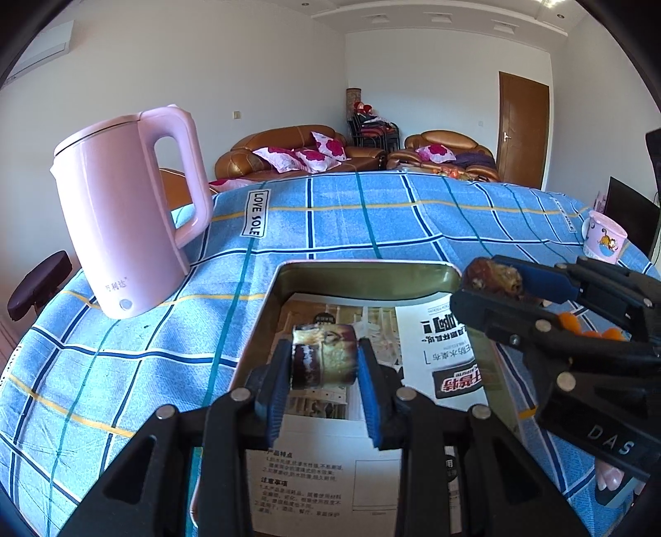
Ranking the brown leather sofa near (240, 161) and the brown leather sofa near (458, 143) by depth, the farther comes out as the brown leather sofa near (458, 143).
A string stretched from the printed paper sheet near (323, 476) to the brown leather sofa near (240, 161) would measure 2.385 metres.
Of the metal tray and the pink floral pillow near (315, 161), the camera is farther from the pink floral pillow.
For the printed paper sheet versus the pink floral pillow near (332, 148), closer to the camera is the printed paper sheet.
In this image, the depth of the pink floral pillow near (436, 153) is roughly 2.754 metres.
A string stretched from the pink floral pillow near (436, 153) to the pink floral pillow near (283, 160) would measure 2.064 metres.
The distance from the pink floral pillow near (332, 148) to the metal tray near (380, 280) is 2.983 metres.
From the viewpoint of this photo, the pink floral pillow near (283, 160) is 2.021 metres away.
